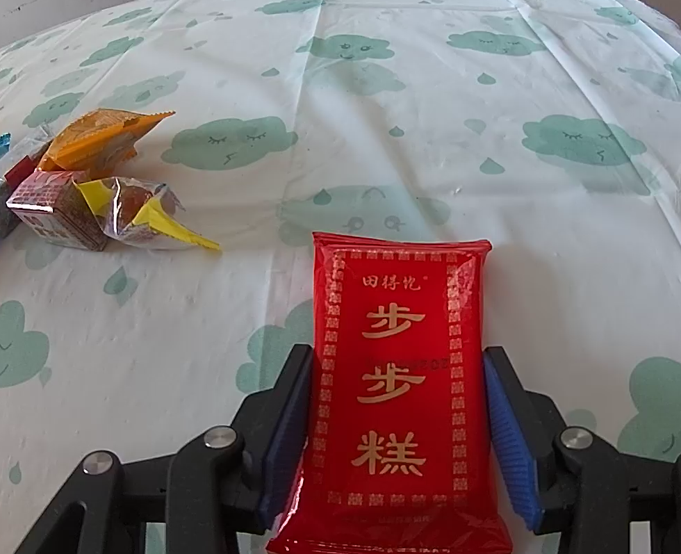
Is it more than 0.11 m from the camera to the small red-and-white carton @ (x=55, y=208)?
yes
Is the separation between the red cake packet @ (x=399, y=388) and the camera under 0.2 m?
yes
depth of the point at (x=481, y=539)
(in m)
0.085 m
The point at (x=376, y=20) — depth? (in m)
0.289 m
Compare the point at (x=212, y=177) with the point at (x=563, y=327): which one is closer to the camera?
the point at (x=563, y=327)
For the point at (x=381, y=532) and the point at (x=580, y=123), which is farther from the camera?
the point at (x=580, y=123)
